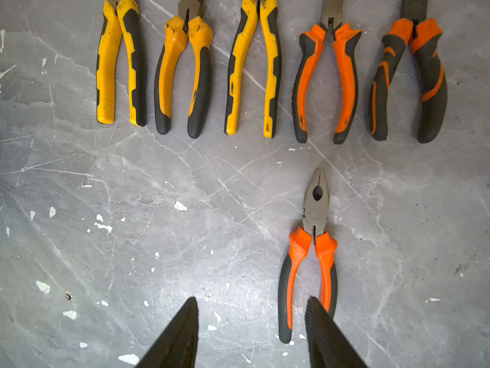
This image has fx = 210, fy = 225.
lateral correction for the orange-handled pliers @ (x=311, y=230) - Right 58 mm
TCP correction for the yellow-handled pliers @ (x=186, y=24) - Left 63 mm, up 131 mm
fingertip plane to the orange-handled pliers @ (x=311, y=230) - 98 mm
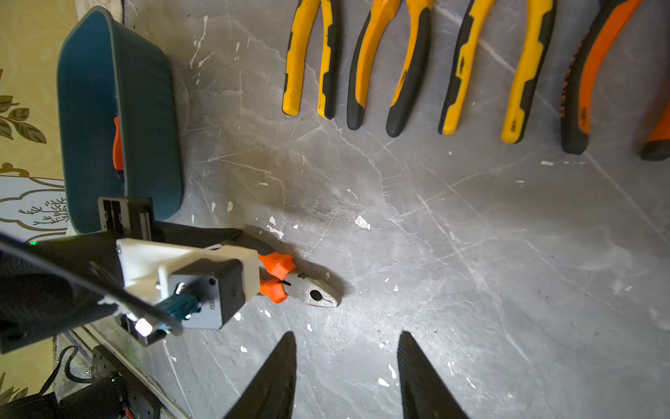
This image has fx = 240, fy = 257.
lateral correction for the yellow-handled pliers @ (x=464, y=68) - Right 78 mm
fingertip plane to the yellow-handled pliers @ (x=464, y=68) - 114 mm
